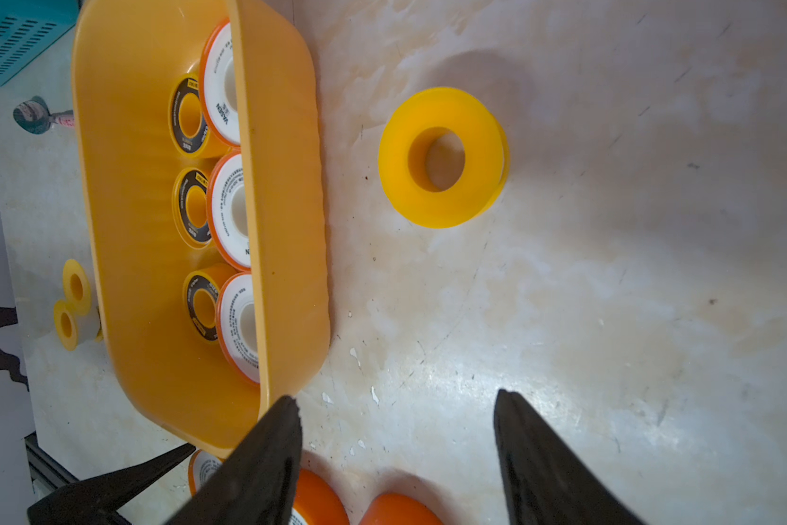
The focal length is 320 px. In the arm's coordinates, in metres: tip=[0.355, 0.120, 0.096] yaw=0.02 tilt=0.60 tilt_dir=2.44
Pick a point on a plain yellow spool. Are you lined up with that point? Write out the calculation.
Plain yellow spool: at (440, 155)
Where the gripper would land if lowered vertically: (474, 323)
Gap right in the image: about -0.018 m
Gap up in the image: about 0.082 m
Image right, in the arm's axes = (cos(yaw), sin(yaw)) = (cos(0.02), sin(0.02)) = (1.000, 0.020)
Image up, in the arm's axes = (-sin(yaw), cos(yaw)) = (-0.020, 1.000)
Move = gap right * image right + gap up * image up = -0.018 * (1.000, 0.020) + 0.082 * (-0.020, 1.000) = (-0.020, 0.082) m
Goal = tip + move = (0.355, 0.120) + (-0.020, 0.082) = (0.335, 0.202) m
Distance to move = sqrt((-0.020)^2 + 0.082^2) = 0.084 m
Lined up (within 0.02 m)? 0.084 >= 0.02, so no
